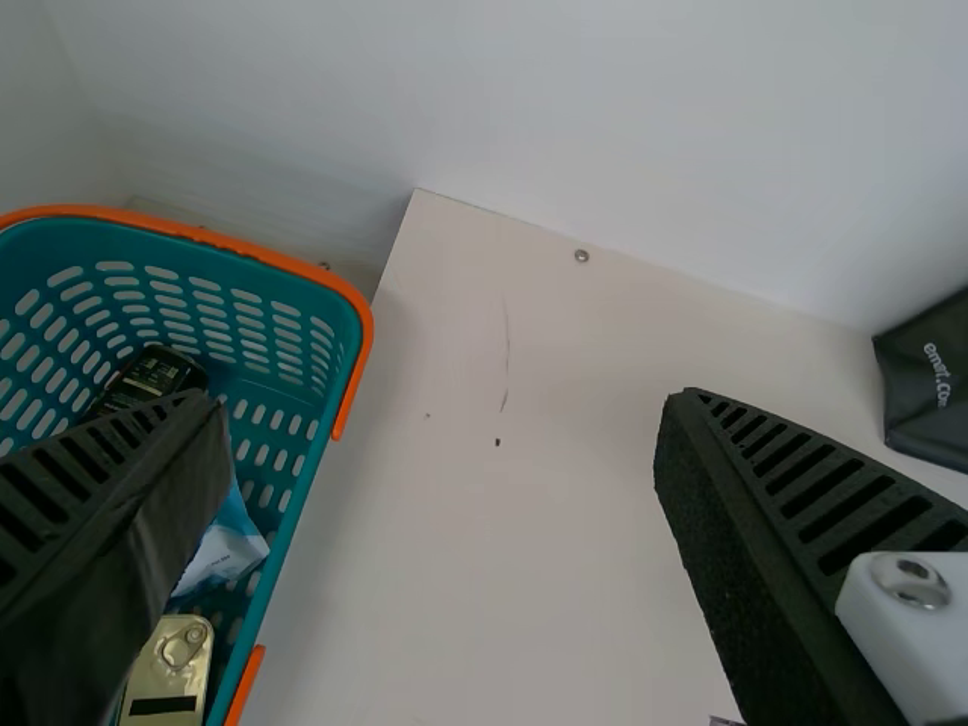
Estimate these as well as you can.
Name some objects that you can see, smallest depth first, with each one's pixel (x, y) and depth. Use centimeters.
- blue white plastic packet: [232, 545]; 47.4 cm
- black electronic device: [155, 372]; 50.8 cm
- teal plastic basket: [283, 342]; 52.2 cm
- black fabric pouch: [923, 362]; 54.2 cm

